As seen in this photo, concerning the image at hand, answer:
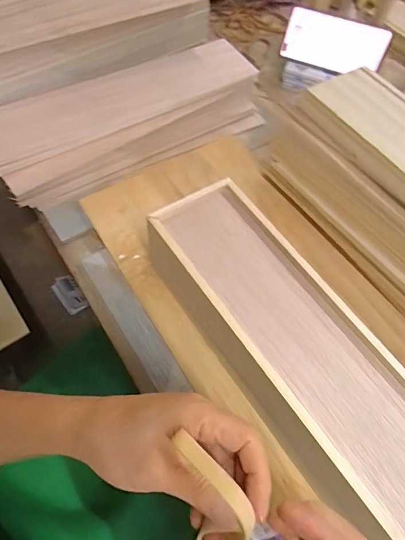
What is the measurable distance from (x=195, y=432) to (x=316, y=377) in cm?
13.6

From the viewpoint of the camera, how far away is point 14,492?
14.09 inches

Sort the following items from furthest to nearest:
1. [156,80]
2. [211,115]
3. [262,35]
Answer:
[262,35] → [211,115] → [156,80]

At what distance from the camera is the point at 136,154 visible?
1.689 feet

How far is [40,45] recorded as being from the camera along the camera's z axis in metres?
0.420

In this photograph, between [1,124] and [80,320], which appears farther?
[80,320]

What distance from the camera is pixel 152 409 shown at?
9.17 inches

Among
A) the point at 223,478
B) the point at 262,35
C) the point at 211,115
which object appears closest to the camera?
the point at 223,478

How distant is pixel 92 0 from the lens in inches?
16.36

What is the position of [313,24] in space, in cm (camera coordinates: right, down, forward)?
(17.8, -39.6, 58.9)

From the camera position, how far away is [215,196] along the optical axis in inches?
15.18

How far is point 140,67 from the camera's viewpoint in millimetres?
512

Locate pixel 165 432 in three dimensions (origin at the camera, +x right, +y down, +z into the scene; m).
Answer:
(-0.022, 0.096, 0.220)

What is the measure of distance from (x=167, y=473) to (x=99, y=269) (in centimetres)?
28.2

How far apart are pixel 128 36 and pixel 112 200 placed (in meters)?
0.239

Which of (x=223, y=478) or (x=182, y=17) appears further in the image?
(x=182, y=17)

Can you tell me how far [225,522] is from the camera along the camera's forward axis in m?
0.217

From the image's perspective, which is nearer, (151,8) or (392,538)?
(392,538)

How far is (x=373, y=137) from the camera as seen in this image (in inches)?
15.52

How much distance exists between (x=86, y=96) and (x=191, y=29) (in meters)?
0.229

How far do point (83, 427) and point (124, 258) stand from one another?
0.243 metres

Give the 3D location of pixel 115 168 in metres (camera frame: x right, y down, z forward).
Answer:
(-0.121, -0.141, 0.509)
